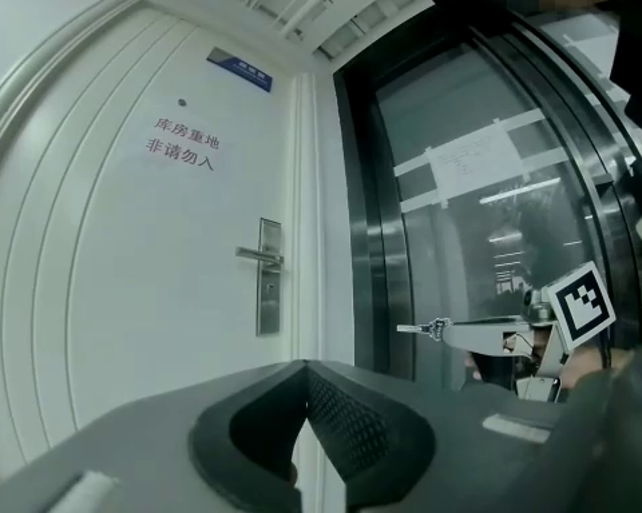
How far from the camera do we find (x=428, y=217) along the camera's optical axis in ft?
2.316

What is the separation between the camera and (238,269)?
1.597 ft

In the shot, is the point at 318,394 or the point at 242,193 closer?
the point at 318,394

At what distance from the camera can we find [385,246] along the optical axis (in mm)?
803

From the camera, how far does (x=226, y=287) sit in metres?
0.455

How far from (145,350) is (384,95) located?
1468 millimetres

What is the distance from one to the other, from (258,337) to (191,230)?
314 mm

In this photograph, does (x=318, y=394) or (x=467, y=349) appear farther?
(x=467, y=349)

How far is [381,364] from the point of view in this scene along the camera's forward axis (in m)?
0.671

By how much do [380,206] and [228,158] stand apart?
62.8cm

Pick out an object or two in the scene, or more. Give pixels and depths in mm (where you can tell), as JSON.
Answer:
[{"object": "key", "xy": [420, 329]}, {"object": "lock plate", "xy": [266, 274], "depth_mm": 532}]

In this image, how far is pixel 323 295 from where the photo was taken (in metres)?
0.596

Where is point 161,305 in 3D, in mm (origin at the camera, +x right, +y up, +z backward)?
(-335, -102, -346)

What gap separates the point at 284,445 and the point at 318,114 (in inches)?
43.29

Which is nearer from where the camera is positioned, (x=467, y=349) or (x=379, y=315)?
(x=467, y=349)

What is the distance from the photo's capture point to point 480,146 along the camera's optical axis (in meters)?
0.587

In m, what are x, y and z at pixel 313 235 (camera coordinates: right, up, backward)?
(-0.023, 0.065, -0.626)

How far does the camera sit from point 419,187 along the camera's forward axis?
0.749 metres
